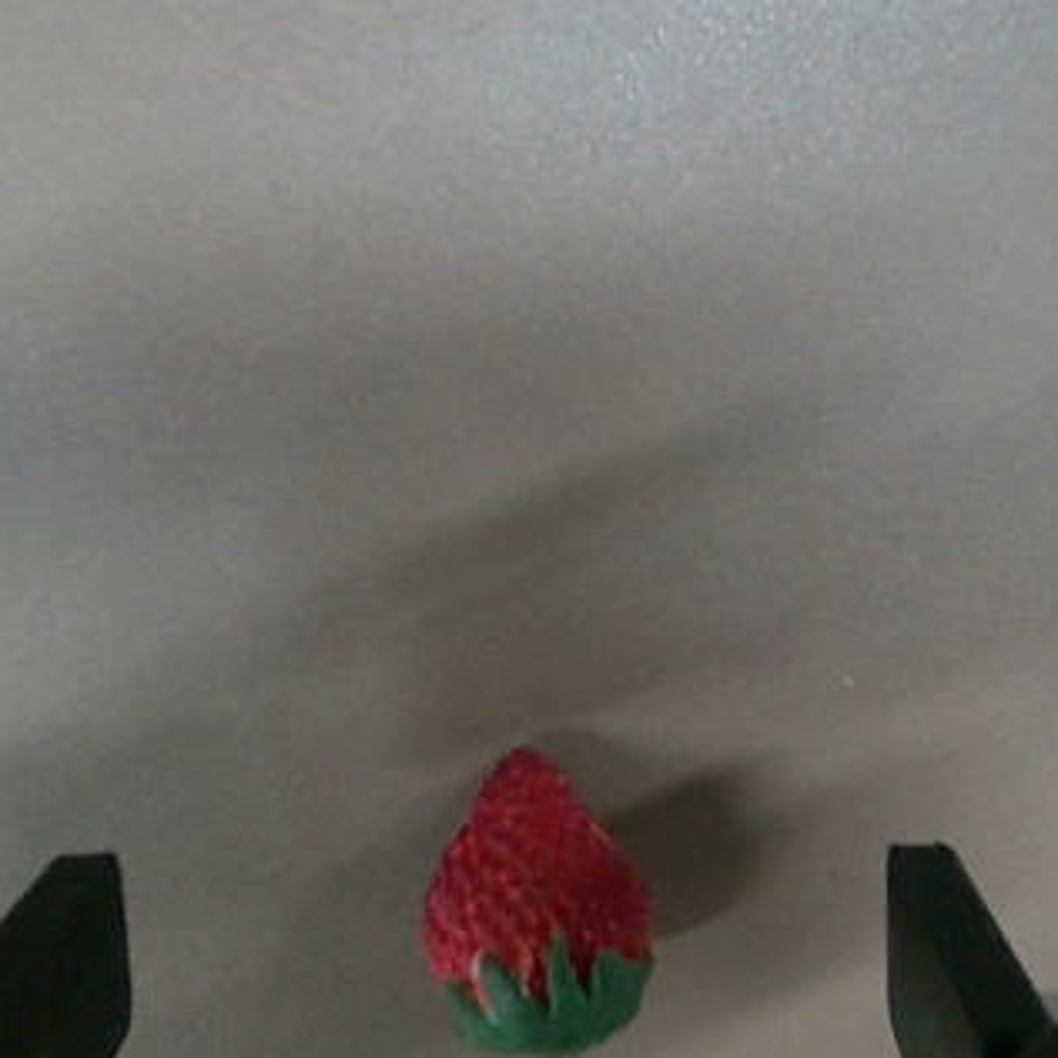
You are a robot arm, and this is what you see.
The upright strawberry at [534, 902] — depth (mm)? Tell me briefly.

178 millimetres or so.

Check whether the width of the upright strawberry at [534, 902] is under 18 millimetres. (yes/no)

no

